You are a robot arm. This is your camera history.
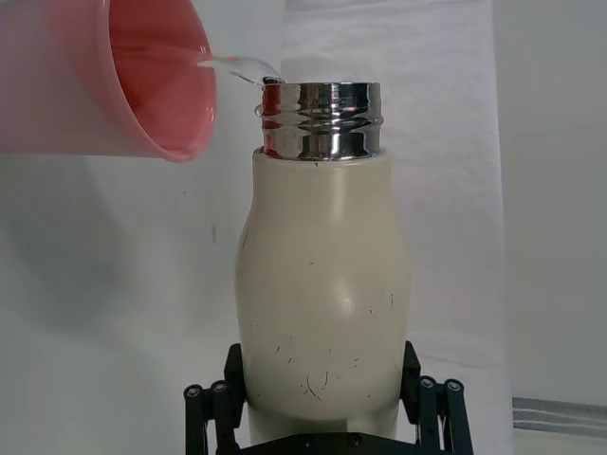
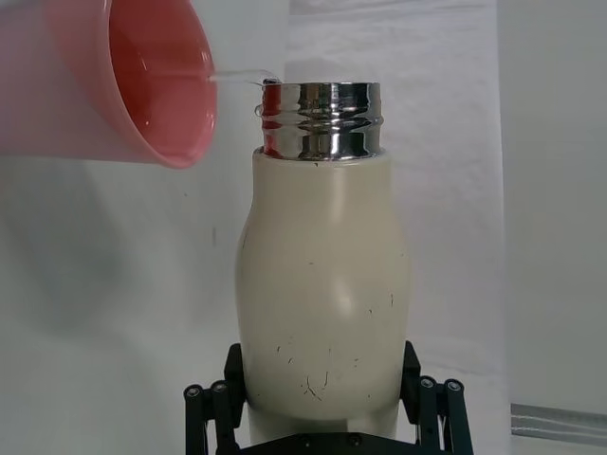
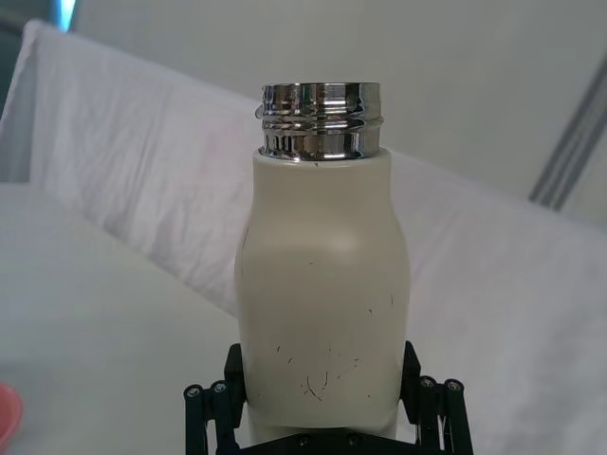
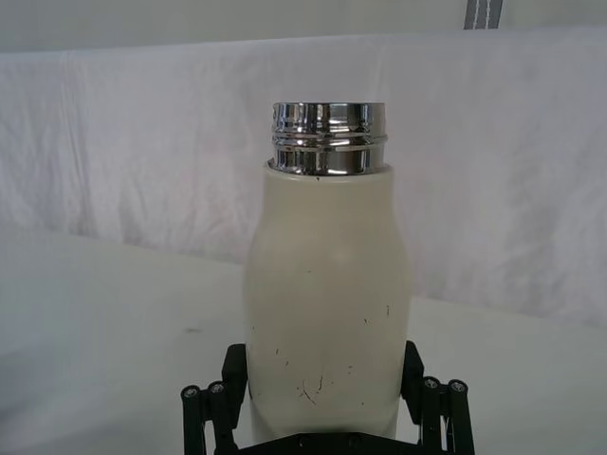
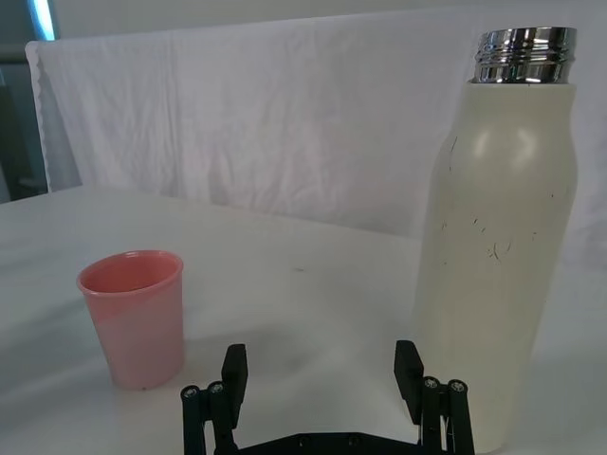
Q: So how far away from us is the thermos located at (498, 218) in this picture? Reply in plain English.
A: It's about 165 mm away.
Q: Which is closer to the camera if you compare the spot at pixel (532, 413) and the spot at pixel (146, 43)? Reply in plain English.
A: The nearer one is the spot at pixel (532, 413).
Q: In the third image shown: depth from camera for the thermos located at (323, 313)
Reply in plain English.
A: Roughly 124 mm.
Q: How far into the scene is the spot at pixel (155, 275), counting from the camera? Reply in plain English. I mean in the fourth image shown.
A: I'd estimate 508 mm.
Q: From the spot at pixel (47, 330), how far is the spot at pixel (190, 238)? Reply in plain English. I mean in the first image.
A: Roughly 136 mm.
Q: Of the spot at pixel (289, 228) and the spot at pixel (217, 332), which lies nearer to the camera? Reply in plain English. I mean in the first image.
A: That's the spot at pixel (289, 228).
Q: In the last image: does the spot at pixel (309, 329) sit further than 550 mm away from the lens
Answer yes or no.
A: No.
